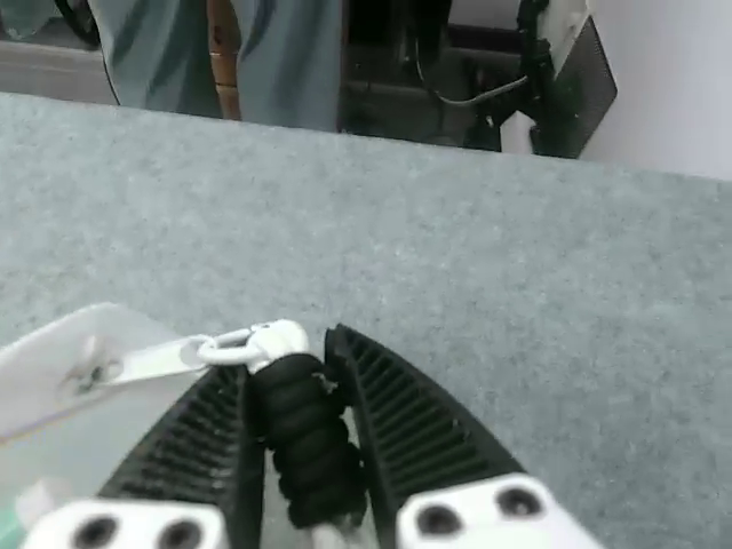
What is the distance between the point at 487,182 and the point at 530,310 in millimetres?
121

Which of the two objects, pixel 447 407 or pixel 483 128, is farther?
pixel 483 128

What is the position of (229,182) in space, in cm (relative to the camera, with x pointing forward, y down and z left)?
(42.4, -7.1, 10.7)

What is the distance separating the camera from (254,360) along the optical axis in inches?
4.70

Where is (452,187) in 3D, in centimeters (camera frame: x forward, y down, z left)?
(43.5, -6.9, -7.7)

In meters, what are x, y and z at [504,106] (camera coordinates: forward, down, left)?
(1.271, -0.396, -0.353)

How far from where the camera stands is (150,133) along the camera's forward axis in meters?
0.448

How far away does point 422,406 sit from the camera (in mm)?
100

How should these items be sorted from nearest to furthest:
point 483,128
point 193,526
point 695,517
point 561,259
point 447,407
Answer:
1. point 193,526
2. point 447,407
3. point 695,517
4. point 561,259
5. point 483,128

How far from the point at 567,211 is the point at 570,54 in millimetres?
815

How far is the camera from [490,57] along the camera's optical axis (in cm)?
143.4

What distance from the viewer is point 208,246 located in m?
0.391

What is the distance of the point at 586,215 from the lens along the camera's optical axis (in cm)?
42.7

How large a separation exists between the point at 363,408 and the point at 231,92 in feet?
2.960

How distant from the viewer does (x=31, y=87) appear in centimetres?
134.1

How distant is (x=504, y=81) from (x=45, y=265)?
1242 mm

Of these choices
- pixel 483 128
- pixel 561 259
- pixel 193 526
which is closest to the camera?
pixel 193 526

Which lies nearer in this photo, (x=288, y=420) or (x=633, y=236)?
(x=288, y=420)

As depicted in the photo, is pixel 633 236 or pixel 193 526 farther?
pixel 633 236

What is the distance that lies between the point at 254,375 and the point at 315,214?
1.004 feet

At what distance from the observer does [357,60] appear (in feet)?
4.712

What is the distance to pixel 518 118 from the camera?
1176 mm

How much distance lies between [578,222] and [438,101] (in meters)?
1.026
